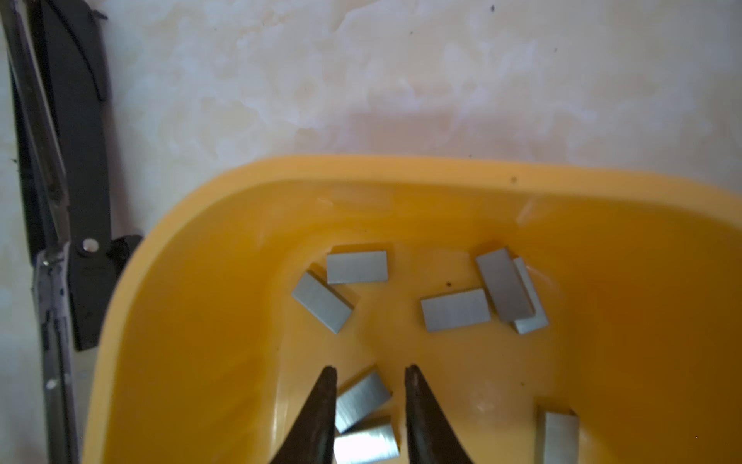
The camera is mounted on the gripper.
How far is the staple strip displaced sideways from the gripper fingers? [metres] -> left by 0.002 m
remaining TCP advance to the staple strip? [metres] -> 0.008 m
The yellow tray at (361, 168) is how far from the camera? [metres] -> 0.058 m
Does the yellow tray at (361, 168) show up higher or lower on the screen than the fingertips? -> higher
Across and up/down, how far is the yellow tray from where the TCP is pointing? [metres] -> left by 0.001 m and up by 0.073 m
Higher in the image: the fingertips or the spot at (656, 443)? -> the fingertips
